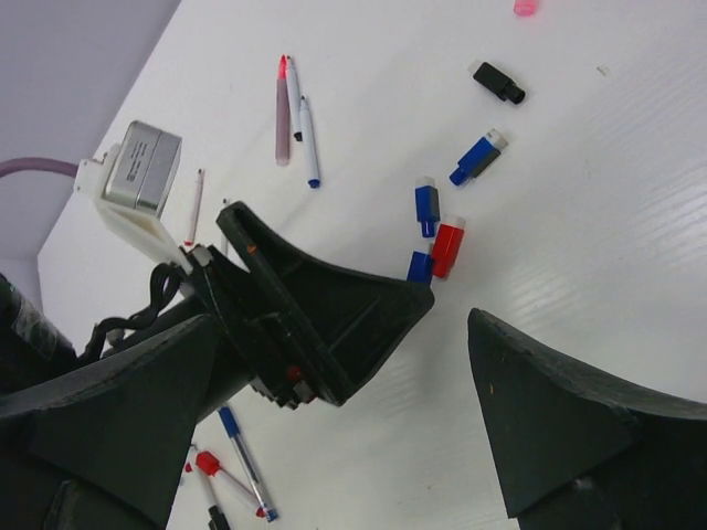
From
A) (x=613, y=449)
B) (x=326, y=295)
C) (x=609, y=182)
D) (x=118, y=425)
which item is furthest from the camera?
(x=609, y=182)

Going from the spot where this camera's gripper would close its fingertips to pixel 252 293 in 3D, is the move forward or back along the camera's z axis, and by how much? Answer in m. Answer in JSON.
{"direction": "forward", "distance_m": 0.049}

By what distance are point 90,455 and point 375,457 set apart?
0.264 m

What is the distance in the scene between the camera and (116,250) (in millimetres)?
629

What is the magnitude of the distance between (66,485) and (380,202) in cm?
27.7

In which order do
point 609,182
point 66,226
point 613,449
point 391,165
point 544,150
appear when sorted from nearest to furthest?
1. point 613,449
2. point 609,182
3. point 544,150
4. point 391,165
5. point 66,226

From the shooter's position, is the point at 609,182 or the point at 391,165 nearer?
the point at 609,182

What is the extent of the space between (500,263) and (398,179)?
0.100m

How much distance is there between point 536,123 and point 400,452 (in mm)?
231

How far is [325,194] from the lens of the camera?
366 millimetres

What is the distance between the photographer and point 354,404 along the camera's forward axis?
1.086 feet

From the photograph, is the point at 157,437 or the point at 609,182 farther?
the point at 609,182

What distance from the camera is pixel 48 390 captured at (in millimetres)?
85

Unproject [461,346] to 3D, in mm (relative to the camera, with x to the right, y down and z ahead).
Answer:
(68, 50, 279)

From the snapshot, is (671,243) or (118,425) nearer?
(118,425)

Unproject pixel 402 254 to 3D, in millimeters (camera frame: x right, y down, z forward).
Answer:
(34, -10, 312)

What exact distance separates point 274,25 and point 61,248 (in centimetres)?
61.4

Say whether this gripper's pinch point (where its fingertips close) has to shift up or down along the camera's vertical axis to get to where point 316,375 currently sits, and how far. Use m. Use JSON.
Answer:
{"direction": "down", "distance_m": 0.028}

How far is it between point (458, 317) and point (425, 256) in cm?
4.5

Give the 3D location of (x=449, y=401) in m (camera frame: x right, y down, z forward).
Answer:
(0.060, 0.086, 0.281)

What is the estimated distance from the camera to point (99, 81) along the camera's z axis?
0.621m

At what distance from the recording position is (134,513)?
3.76 inches

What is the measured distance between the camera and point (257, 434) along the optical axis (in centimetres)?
40.0

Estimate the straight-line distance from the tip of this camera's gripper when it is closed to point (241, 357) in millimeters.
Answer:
74

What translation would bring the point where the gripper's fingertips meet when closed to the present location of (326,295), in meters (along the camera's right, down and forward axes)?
(-0.009, -0.006, 0.060)

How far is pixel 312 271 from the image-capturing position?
0.667 ft

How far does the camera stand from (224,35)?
0.484m
